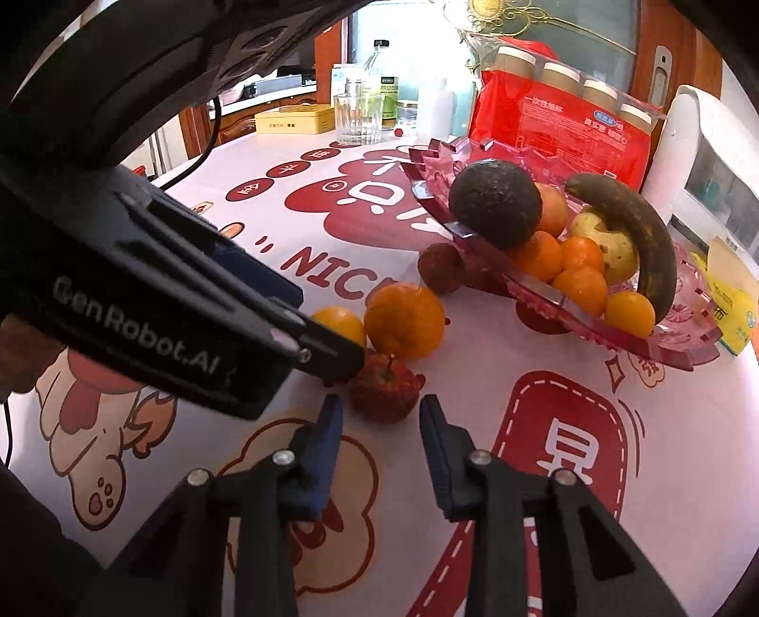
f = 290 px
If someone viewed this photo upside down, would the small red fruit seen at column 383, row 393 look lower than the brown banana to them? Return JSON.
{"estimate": "no"}
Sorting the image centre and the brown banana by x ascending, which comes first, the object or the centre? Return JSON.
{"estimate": "the centre"}
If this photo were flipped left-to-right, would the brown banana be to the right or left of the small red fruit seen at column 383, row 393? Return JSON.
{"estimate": "left"}
